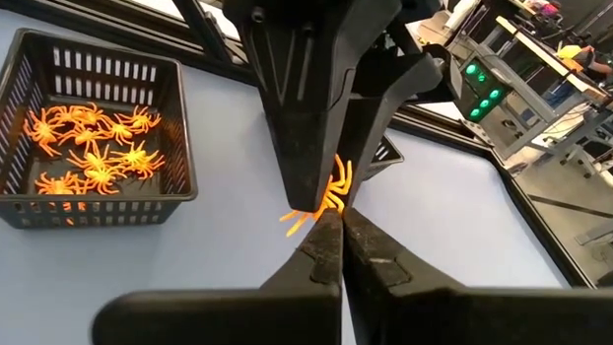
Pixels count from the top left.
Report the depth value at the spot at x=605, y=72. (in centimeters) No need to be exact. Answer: 262 centimetres.
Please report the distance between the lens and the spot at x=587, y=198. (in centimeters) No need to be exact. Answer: 314 centimetres.
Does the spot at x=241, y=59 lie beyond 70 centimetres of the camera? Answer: No.
